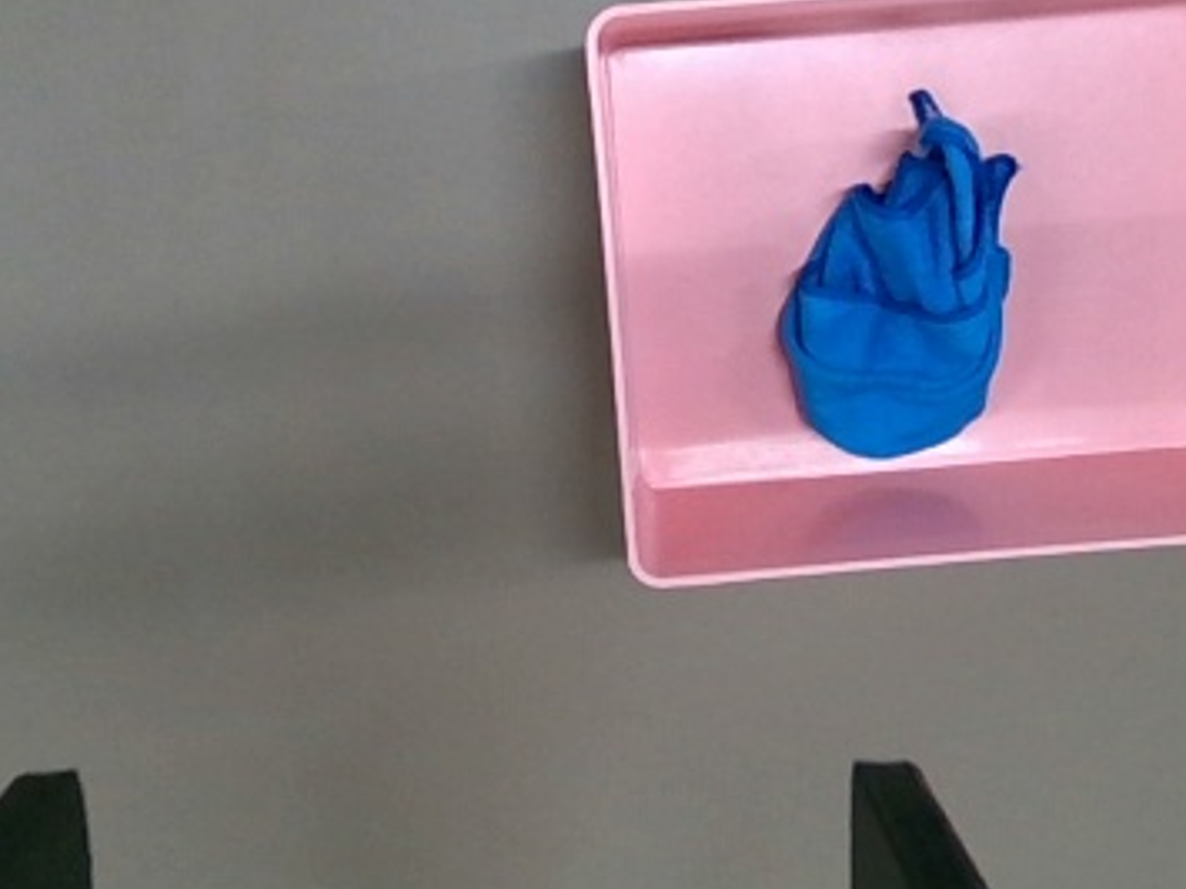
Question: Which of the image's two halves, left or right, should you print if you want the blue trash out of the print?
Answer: left

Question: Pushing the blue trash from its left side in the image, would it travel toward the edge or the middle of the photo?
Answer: the edge

